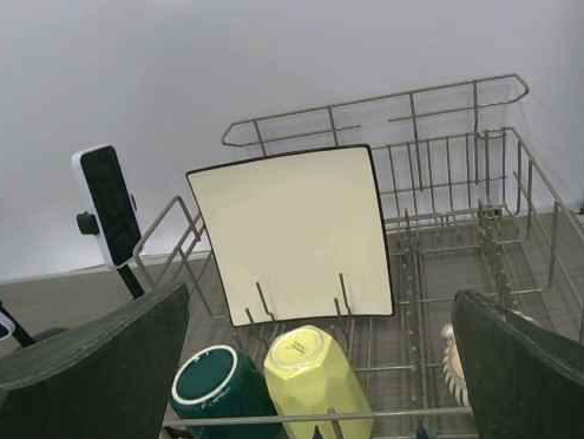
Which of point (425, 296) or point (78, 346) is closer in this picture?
point (78, 346)

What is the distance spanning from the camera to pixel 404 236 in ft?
2.383

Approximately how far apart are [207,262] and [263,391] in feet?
1.282

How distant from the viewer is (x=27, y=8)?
67.9 centimetres

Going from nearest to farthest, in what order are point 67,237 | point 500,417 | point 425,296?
point 500,417 → point 425,296 → point 67,237

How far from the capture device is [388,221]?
739 mm

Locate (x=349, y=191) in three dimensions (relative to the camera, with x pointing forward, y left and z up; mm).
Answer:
(510, -64, 30)

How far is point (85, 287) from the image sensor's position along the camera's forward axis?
2.777 feet

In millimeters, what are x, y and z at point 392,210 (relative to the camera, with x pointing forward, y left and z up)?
(765, -168, 14)

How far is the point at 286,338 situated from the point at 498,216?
0.451 metres

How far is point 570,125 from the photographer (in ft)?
2.155

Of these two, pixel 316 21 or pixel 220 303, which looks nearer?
pixel 316 21

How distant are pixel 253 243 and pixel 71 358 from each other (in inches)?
18.47

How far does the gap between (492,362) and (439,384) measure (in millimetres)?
428

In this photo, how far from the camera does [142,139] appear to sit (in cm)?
76.7

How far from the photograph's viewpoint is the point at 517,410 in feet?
0.307

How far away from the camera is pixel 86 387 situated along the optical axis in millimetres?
90

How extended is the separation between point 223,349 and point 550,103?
56.1cm

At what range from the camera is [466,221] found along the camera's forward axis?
72.4 cm

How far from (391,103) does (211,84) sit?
265 mm

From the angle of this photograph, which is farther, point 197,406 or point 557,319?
point 557,319

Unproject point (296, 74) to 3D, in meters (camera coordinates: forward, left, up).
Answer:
(0.675, -0.008, 0.206)

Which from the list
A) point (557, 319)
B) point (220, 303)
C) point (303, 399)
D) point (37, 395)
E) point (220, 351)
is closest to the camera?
point (37, 395)
